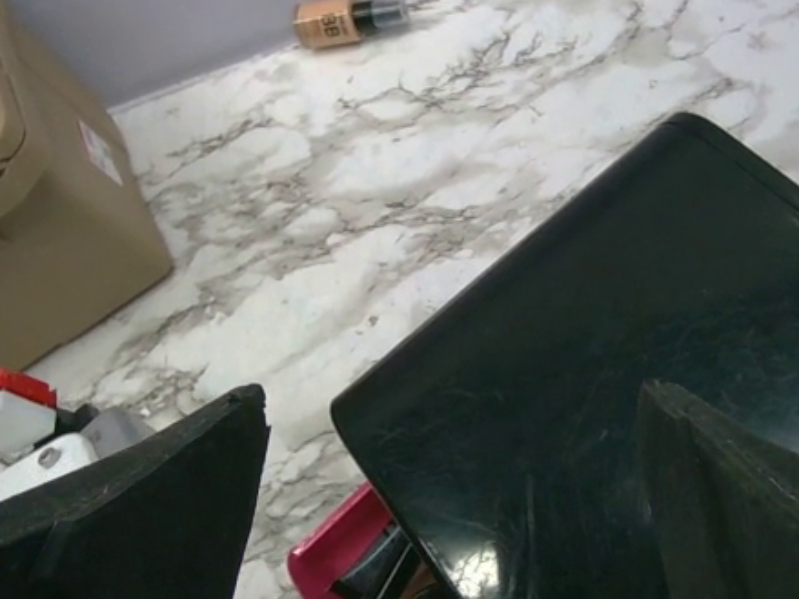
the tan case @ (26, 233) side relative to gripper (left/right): left
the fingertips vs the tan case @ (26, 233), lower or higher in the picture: lower
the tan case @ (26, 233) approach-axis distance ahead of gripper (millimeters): 252
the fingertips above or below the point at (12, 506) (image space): above
